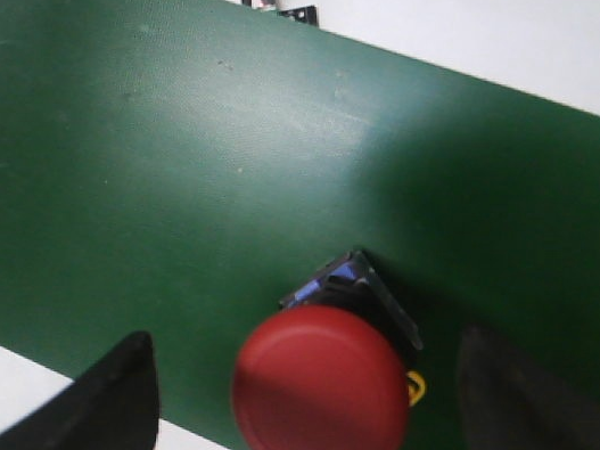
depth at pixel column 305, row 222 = 19.0 centimetres
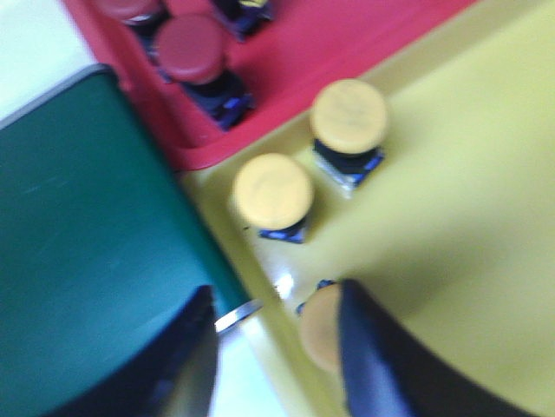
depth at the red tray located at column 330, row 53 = 29.7 centimetres
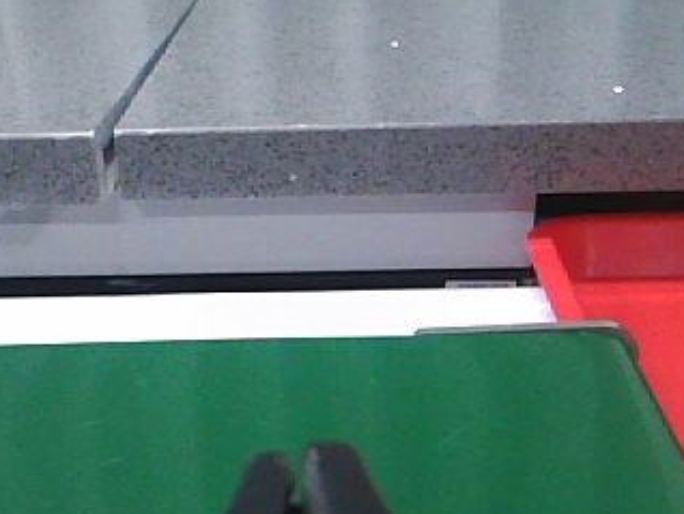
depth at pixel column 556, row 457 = 32.2 centimetres
